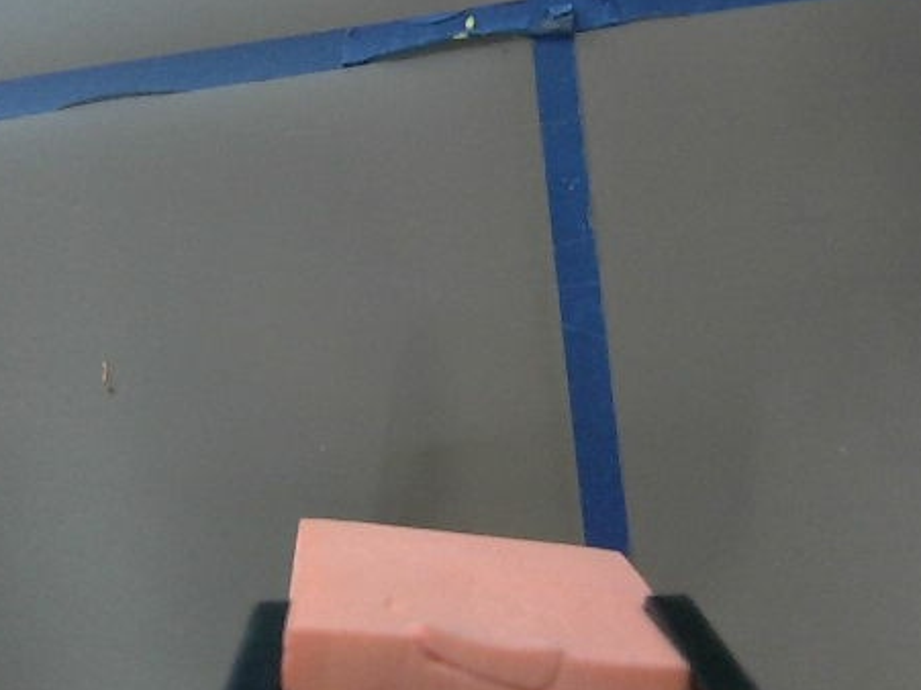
Q: What's the range from the camera to the orange block? Report lengths in inches.
A: That's 5.0 inches.
